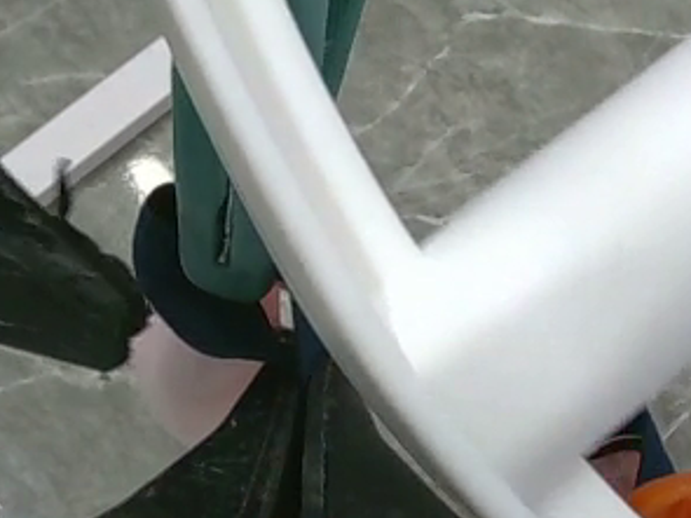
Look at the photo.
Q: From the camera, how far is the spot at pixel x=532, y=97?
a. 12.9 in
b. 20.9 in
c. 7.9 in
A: b. 20.9 in
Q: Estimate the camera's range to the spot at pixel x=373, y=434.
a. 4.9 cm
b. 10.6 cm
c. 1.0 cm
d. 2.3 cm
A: b. 10.6 cm
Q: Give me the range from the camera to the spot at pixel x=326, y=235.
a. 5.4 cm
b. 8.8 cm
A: b. 8.8 cm
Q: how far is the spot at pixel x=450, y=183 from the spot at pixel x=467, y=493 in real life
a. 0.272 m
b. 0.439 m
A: b. 0.439 m
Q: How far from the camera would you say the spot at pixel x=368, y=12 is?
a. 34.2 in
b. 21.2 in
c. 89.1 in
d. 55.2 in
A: b. 21.2 in
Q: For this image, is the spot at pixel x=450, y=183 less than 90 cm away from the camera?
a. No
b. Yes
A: b. Yes
